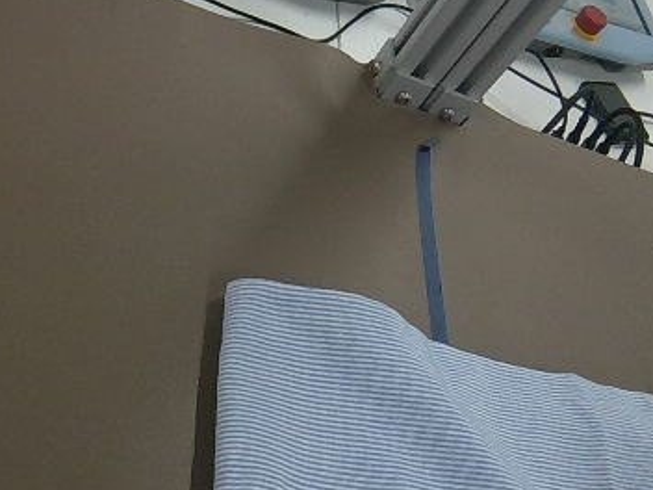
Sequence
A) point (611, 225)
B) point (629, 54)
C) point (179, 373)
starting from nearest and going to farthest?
point (179, 373), point (611, 225), point (629, 54)

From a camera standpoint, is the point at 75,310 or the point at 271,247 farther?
the point at 271,247

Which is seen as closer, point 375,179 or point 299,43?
point 375,179

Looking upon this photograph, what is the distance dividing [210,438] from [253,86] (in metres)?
0.224

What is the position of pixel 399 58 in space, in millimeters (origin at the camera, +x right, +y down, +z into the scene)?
(43, -112, 531)

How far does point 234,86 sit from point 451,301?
0.174 m

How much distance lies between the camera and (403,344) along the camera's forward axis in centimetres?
42.4

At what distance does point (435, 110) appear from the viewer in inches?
22.02

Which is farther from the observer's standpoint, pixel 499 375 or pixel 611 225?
pixel 611 225

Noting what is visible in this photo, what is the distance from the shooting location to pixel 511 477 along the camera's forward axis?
406mm

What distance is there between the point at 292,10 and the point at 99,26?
0.297 metres

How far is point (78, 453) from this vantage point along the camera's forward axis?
0.337 meters

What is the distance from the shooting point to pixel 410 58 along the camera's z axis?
1.734 feet

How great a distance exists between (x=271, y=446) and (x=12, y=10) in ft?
0.882

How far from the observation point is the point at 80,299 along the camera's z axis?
37.6cm

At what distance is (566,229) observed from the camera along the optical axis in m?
0.572

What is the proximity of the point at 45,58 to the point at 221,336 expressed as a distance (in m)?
0.179

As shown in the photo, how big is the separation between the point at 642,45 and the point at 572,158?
380 mm

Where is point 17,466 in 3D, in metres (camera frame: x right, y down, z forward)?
(-0.119, 0.086, 0.322)

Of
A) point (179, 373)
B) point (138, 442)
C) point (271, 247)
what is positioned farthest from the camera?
point (271, 247)

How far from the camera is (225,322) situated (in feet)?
1.309

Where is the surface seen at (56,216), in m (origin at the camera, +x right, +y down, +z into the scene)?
(-0.126, -0.014, 0.395)

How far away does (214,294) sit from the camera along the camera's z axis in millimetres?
414
